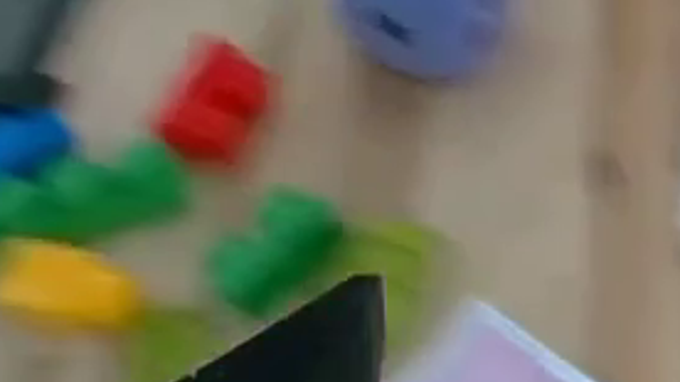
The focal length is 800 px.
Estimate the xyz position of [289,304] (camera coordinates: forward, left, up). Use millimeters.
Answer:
(397, 22, -54)

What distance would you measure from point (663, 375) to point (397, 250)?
139 mm

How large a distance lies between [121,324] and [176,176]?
0.077 metres

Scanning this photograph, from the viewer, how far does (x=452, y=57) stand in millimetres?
436

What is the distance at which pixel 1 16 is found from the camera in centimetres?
185.7

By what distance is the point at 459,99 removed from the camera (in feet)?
1.462

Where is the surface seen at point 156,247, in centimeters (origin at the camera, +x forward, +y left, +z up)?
(43.1, 8.9, -2.8)

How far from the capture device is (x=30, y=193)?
0.422m

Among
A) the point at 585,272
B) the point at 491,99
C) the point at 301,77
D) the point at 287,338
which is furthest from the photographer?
the point at 301,77

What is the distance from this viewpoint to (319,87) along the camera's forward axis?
47.0cm

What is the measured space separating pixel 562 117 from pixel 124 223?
0.768ft

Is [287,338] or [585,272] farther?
[585,272]

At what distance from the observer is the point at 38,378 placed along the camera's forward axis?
405 mm

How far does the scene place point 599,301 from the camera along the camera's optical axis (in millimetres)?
364

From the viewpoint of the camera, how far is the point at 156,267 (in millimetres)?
424

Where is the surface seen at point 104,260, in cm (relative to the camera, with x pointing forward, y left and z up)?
(43.3, 11.4, -3.4)

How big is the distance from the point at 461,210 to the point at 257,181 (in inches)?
4.37

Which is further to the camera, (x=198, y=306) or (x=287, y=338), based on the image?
(x=198, y=306)

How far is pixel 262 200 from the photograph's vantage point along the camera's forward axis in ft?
1.425

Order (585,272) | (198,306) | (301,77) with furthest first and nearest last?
1. (301,77)
2. (198,306)
3. (585,272)

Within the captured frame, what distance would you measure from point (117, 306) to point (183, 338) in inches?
1.33

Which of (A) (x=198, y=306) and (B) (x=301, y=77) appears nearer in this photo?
(A) (x=198, y=306)

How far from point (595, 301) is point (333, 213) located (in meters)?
0.132
